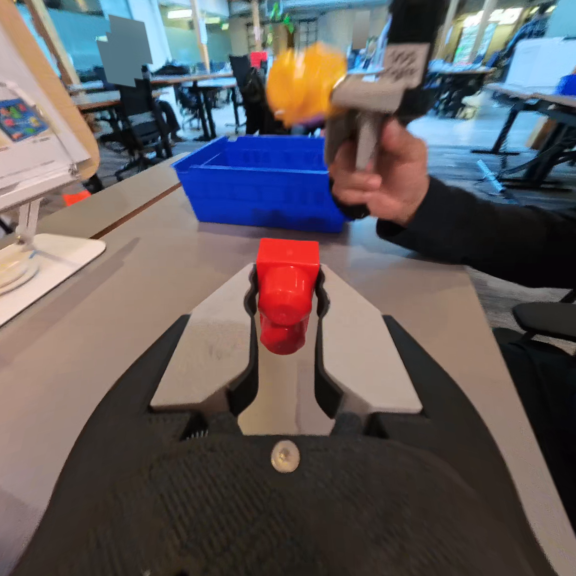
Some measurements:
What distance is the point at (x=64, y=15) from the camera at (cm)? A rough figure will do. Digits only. 438
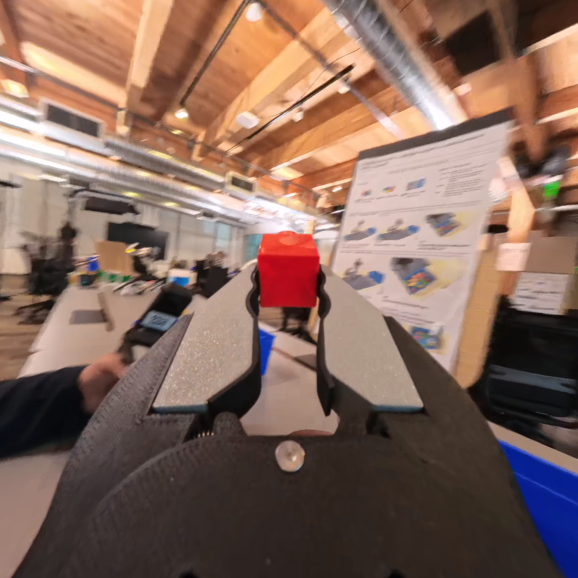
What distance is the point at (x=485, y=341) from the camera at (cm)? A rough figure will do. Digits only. 36
